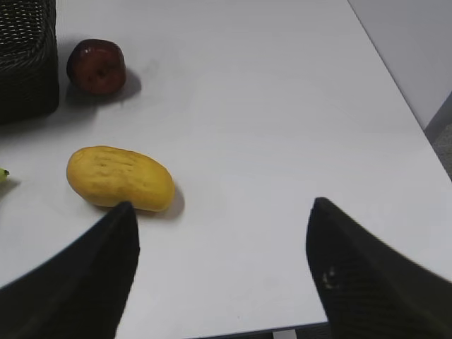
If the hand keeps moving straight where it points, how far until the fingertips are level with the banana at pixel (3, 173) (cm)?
23.9 centimetres
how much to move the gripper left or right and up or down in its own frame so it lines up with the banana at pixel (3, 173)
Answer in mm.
left: 231 millimetres, then down: 98 millimetres
